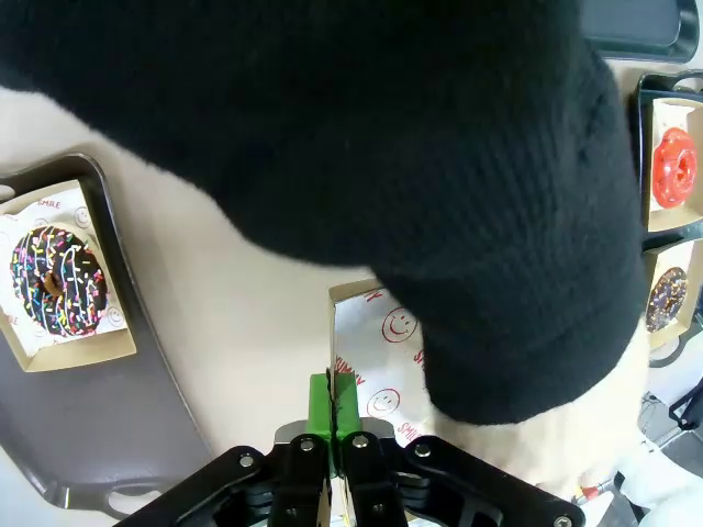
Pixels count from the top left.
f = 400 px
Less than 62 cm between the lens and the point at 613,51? Yep.
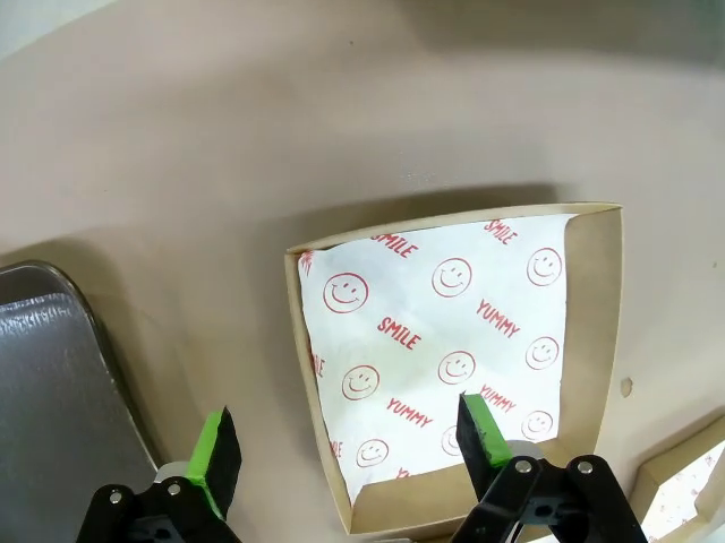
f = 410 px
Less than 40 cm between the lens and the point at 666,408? Yep.
